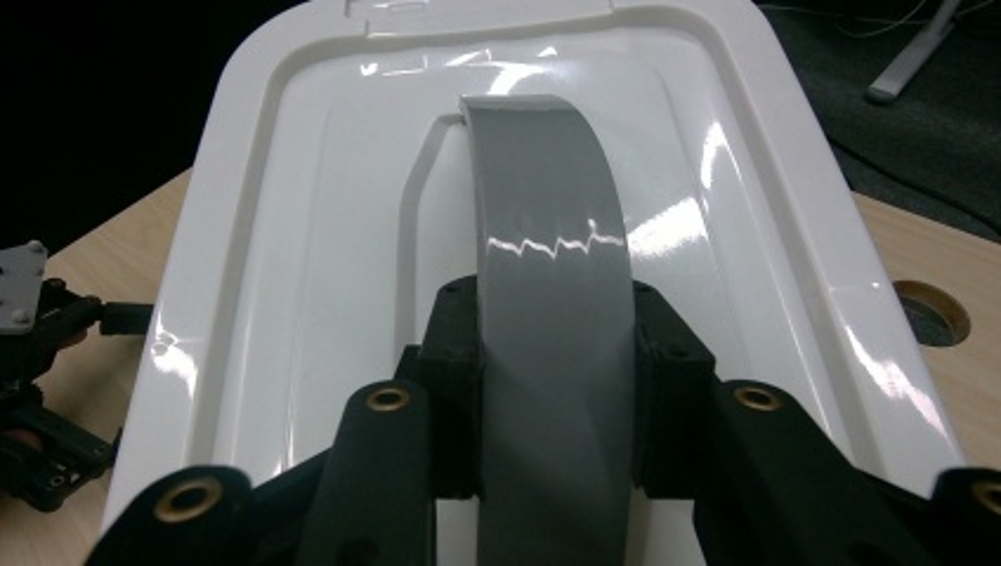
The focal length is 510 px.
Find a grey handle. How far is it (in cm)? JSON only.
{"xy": [548, 343], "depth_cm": 7.8}
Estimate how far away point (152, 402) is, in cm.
10.7
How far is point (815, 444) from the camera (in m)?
0.060
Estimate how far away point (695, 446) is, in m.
0.076
